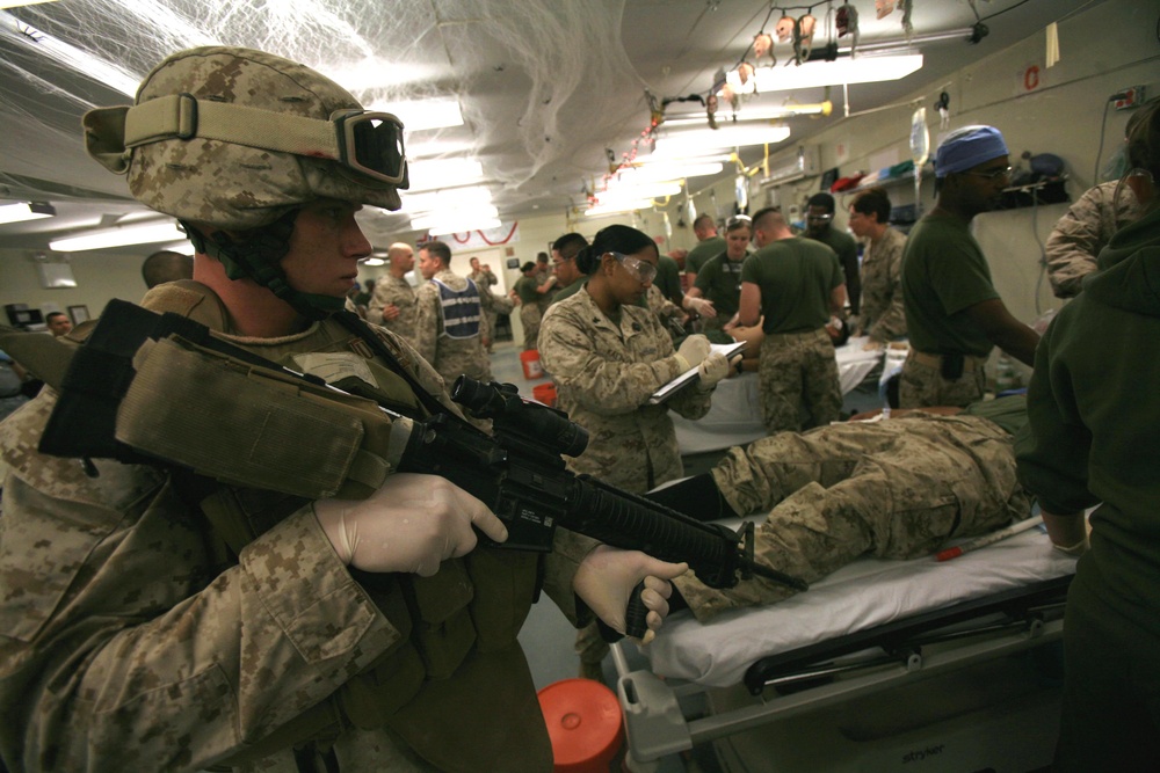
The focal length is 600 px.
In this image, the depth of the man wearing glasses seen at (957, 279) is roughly 146.7 centimetres.
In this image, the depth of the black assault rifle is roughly 63.3 centimetres.
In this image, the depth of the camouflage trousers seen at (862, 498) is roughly 114.1 centimetres.
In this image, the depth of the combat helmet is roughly 60.3 centimetres.
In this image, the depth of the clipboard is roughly 139.0 centimetres.
